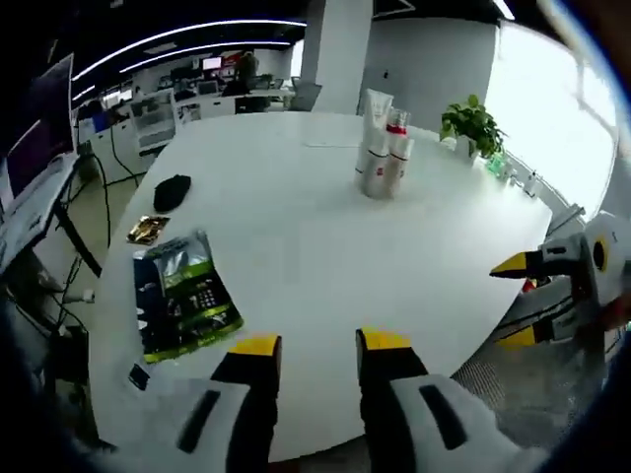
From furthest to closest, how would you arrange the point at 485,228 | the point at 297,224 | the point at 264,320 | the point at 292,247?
the point at 485,228
the point at 297,224
the point at 292,247
the point at 264,320

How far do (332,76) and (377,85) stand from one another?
1043 mm

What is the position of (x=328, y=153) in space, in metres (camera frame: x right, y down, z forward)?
(0.026, -0.222, 0.520)

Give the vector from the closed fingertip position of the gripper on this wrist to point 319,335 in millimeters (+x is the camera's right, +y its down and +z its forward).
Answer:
(3, 42, 57)

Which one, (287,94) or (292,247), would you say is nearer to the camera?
(292,247)

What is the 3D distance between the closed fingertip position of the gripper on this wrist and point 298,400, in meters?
0.087

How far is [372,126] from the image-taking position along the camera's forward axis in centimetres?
30.6

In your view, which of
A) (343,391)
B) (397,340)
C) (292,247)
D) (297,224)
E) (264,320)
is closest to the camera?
(397,340)

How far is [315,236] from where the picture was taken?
0.914 feet

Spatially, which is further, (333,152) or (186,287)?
(333,152)

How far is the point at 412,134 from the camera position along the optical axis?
0.978 m

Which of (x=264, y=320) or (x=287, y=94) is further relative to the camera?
(x=287, y=94)

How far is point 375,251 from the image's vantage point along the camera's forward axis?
272 mm

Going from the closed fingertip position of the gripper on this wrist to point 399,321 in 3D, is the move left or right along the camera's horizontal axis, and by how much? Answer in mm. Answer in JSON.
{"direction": "right", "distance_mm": 89}

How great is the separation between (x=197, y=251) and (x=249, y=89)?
2505mm

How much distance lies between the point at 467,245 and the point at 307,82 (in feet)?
9.928

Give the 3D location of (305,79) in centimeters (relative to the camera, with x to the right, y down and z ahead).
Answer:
(-19.8, -227.3, 236.4)

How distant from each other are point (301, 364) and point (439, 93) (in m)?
3.083

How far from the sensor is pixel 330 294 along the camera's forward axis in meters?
0.217

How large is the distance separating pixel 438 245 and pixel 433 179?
0.992ft

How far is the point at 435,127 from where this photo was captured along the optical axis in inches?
85.26

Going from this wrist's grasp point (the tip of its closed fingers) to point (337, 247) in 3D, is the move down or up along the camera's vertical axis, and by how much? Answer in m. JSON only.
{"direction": "up", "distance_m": 0.037}

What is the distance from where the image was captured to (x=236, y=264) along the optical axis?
0.749 ft

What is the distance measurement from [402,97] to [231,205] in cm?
324.8

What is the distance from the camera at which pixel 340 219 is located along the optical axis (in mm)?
314

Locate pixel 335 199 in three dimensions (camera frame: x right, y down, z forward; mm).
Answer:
(29, -65, 354)

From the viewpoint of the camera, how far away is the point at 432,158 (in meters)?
0.694
